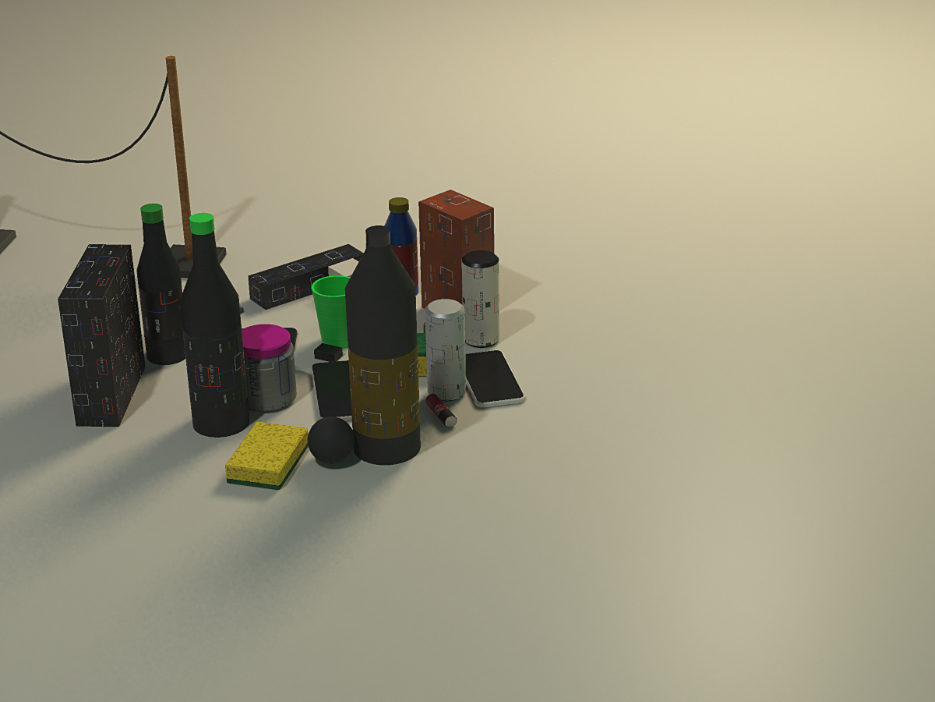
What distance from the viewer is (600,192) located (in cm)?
299.1

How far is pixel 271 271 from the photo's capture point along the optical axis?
2.646m

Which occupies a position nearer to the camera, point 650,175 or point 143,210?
point 143,210

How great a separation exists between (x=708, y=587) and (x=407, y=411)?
0.457 m

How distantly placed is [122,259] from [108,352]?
141mm

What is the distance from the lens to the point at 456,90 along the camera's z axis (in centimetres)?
344.4

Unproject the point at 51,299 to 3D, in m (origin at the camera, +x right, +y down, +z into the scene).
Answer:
(-0.638, -0.078, 2.662)

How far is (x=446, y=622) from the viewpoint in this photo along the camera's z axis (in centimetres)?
194.5

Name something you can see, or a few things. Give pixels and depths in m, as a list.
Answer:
- battery (441, 410): 2.320 m
- can (481, 298): 2.465 m

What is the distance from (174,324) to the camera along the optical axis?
245.2 centimetres

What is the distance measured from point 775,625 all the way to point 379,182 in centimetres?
135.4

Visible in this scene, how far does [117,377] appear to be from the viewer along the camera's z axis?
2.314m

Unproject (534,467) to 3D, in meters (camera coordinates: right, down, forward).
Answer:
(0.086, 0.149, 2.225)

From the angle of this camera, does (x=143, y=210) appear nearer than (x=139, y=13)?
Yes

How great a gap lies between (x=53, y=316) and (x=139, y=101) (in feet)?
3.000

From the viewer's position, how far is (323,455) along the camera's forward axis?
221.0 centimetres

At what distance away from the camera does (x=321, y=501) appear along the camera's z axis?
7.100ft
